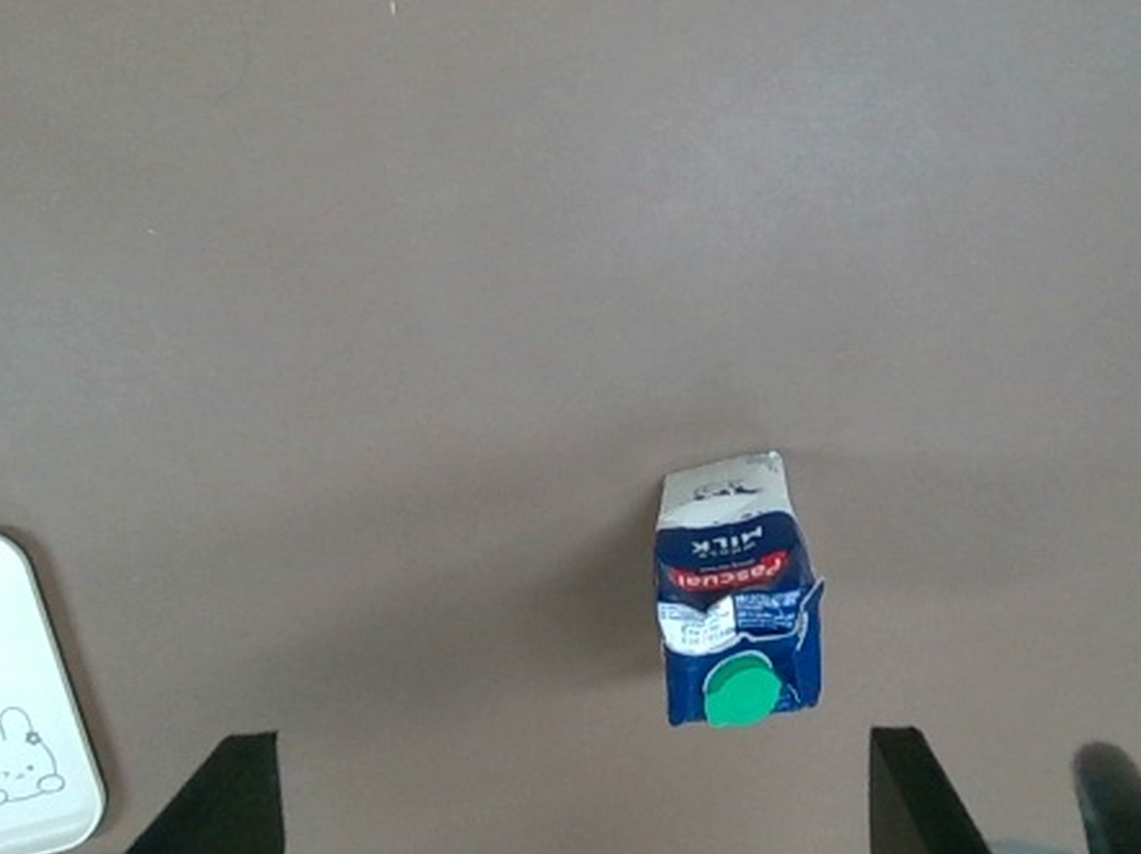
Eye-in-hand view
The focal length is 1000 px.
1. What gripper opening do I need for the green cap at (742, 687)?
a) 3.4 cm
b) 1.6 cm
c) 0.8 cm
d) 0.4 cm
a
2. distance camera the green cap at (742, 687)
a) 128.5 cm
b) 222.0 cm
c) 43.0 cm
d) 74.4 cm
c
